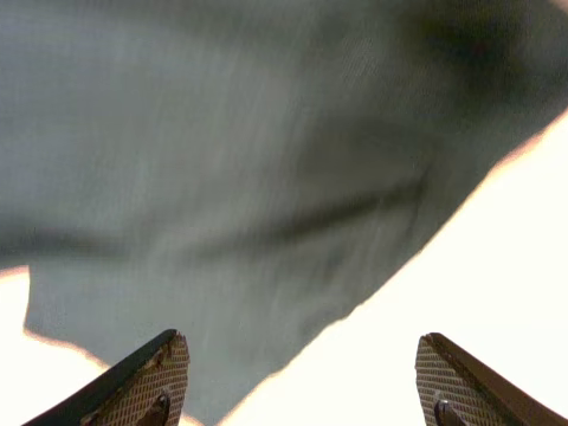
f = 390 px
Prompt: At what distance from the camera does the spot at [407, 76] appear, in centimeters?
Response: 14.8 cm.

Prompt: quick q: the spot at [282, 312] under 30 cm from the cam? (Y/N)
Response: Y.

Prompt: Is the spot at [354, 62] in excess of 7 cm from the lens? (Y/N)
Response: Y.

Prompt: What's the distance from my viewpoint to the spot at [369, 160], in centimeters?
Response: 16.9 cm.

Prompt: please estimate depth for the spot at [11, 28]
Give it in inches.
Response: 6.9 in.

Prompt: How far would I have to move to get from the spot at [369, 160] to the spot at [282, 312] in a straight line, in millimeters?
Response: 106 mm.

